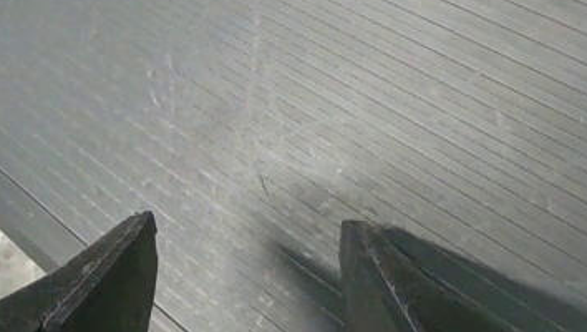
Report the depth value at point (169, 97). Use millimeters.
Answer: 177 mm
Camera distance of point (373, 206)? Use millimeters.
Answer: 149 mm
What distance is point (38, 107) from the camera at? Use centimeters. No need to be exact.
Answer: 20 cm
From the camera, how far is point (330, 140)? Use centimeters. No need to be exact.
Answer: 15 cm
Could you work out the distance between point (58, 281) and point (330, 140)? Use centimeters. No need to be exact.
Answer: 7 cm
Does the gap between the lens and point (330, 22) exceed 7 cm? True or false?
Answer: True
